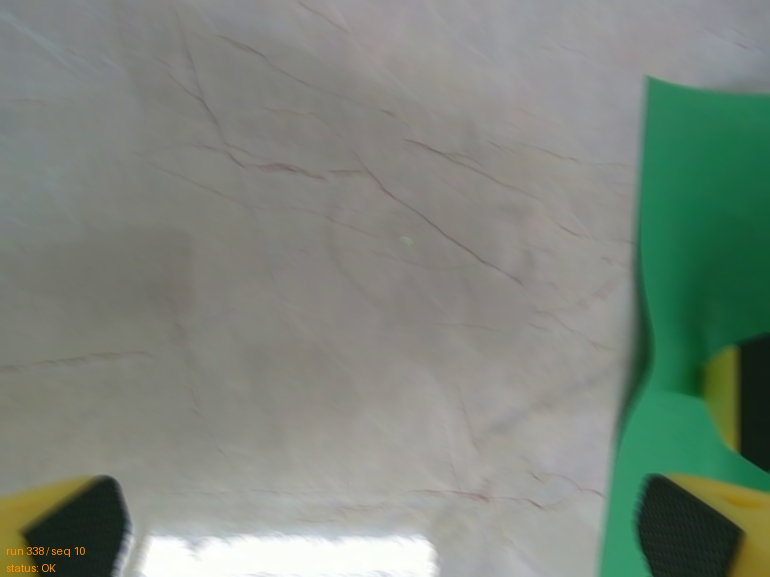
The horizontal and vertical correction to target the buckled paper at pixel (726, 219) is 0.14 m to the right and 0.01 m up.
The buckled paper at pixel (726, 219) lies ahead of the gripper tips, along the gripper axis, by 0.13 m.
